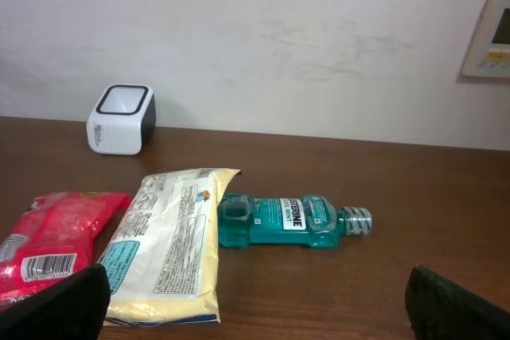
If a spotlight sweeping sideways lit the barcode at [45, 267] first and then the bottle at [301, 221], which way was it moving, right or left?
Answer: right
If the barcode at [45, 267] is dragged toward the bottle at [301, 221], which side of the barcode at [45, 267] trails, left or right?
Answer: left
